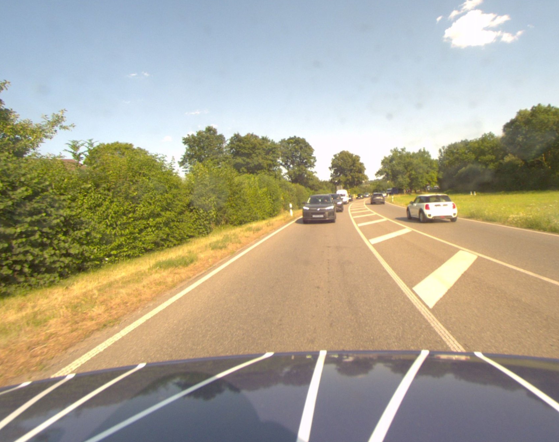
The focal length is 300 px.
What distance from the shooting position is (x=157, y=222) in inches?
402

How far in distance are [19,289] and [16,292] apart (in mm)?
80

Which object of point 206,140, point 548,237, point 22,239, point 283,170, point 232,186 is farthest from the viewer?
point 283,170

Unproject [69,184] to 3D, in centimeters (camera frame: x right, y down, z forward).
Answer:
(-508, -94, 831)

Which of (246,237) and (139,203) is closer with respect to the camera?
(139,203)

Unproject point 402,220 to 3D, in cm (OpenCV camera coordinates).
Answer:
(740, -4, 1700)

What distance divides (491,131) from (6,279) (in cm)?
9064

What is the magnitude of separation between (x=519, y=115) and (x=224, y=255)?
8552 centimetres

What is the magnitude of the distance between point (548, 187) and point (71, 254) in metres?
71.7

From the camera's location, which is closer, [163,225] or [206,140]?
[163,225]

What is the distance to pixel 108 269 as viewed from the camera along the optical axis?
848 centimetres

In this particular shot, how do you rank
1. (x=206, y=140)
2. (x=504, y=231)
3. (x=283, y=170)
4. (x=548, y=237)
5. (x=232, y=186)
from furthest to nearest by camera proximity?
(x=283, y=170) > (x=206, y=140) > (x=232, y=186) > (x=504, y=231) > (x=548, y=237)

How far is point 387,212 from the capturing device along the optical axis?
23.8 m

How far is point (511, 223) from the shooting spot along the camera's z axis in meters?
11.8

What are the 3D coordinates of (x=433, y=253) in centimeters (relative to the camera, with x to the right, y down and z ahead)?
(421, 89, 773)

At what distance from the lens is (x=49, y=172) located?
819 centimetres

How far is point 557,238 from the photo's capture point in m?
8.76

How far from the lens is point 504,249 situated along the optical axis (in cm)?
745

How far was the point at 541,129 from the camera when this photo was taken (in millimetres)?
51720

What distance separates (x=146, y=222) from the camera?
994cm

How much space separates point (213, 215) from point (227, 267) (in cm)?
762

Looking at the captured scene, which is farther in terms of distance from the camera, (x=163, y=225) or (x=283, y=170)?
(x=283, y=170)

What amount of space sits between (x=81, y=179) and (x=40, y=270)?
7.78 feet
